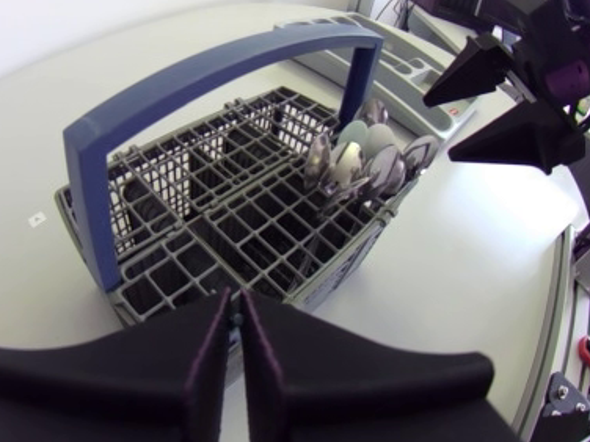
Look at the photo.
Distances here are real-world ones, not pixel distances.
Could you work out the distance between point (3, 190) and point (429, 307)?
484 mm

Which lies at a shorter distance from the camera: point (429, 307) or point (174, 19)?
point (429, 307)

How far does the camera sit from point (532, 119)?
197 mm

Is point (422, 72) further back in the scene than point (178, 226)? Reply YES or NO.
YES

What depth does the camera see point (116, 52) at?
531 mm

